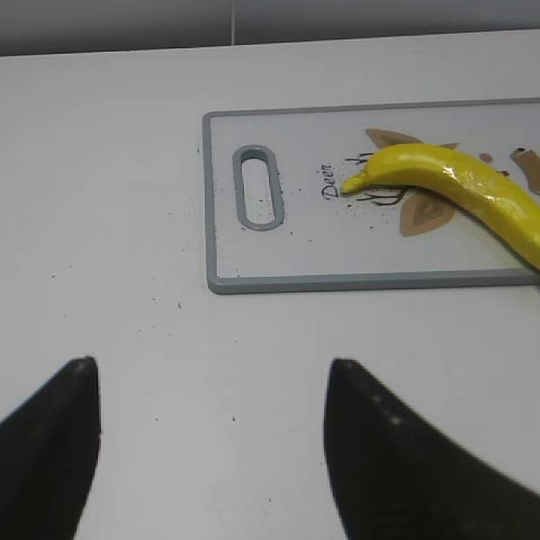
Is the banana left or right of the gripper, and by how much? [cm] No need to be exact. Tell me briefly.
My estimate is 20 centimetres right.
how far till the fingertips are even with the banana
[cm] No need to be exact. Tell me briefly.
Roughly 35 centimetres.
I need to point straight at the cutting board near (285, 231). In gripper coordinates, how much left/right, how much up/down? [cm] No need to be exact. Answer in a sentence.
It's 6 centimetres right and 7 centimetres down in the gripper's frame.
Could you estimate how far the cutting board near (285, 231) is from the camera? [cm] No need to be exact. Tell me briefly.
46 centimetres from the camera.
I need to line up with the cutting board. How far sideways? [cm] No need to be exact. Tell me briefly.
Estimate: 6 centimetres right.
